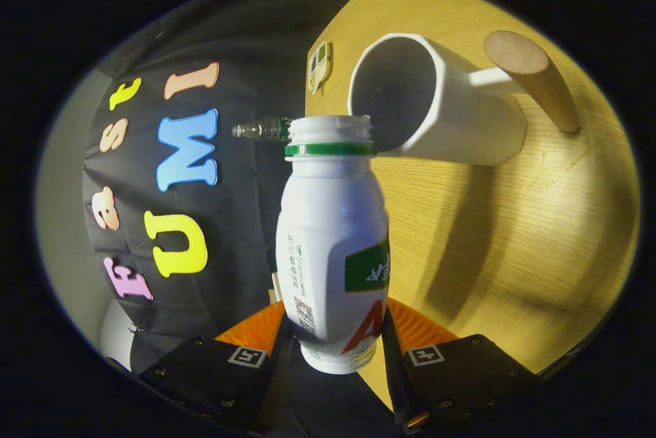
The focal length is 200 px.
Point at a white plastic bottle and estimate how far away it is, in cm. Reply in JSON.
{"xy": [333, 253], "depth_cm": 7.5}
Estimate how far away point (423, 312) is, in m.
0.19
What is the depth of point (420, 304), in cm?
20.0
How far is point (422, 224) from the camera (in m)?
0.20
